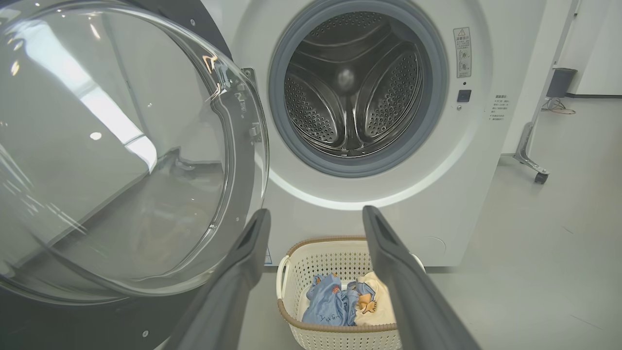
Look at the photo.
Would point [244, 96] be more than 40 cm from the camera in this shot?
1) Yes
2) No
2) No
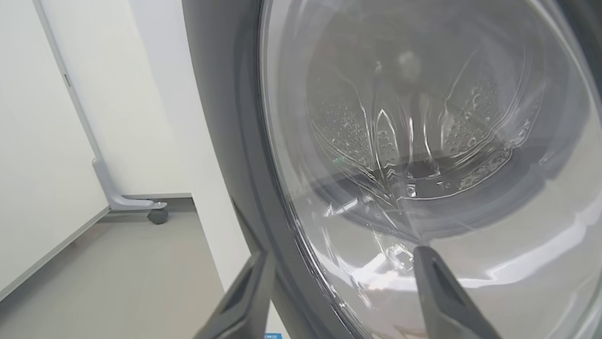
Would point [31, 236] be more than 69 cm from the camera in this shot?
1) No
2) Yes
2) Yes
